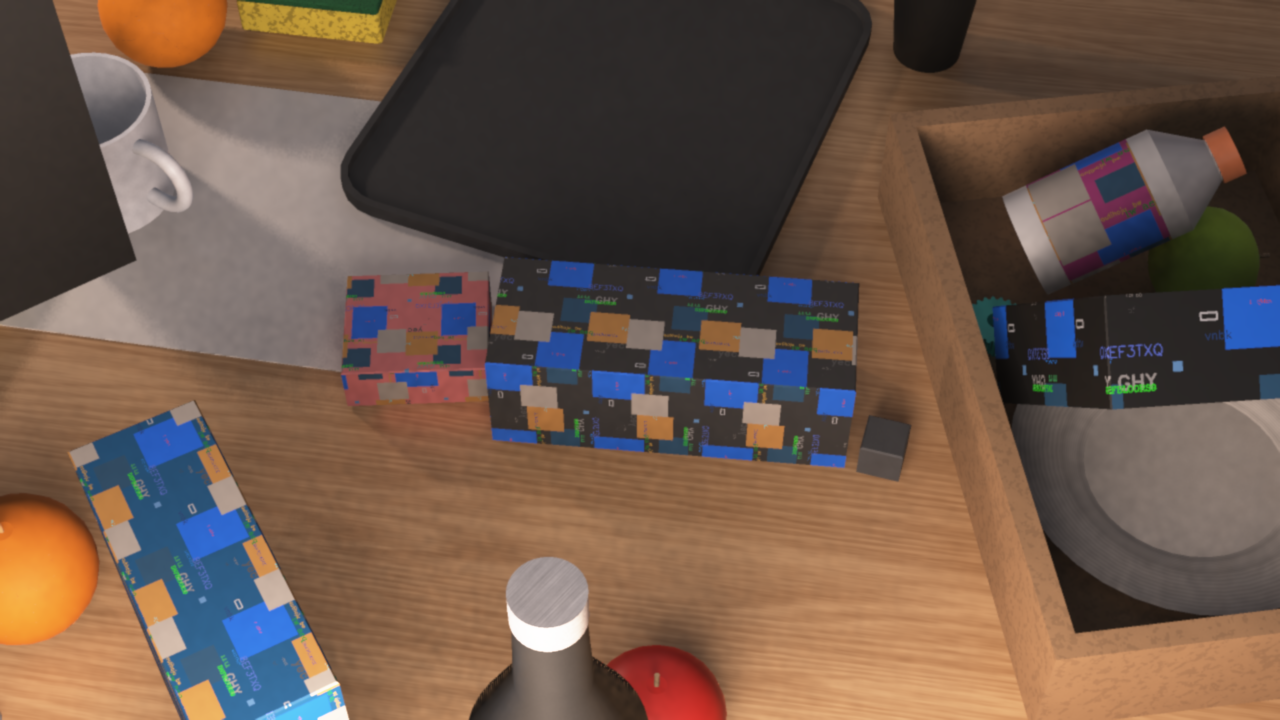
**Question:** Can you measure the spot at (462, 20) to the box seen at (673, 361) in centimetres? Roughly is fine.
**Answer:** Roughly 39 cm

**Question:** How far is it from the block seen at (883, 448) over to the bottle seen at (1119, 202) in centimetres? Roughly is fine.
**Answer:** Roughly 20 cm

**Question:** How much is the distance from the plate seen at (1162, 498) to the spot at (1005, 327) in centimetres? Roughly is fine.
**Answer:** Roughly 13 cm

**Question:** the depth at the bottle seen at (1119, 202) in centimetres? Roughly is fine.
**Answer:** Roughly 107 cm

**Question:** Which sits closer to the camera, the spot at (462, 20) or the spot at (1005, 327), in this frame?
**Answer:** The spot at (1005, 327)

**Question:** how far away is the block seen at (883, 448) from the camera in this shot
[centimetres] Roughly is fine.
**Answer:** Roughly 106 cm

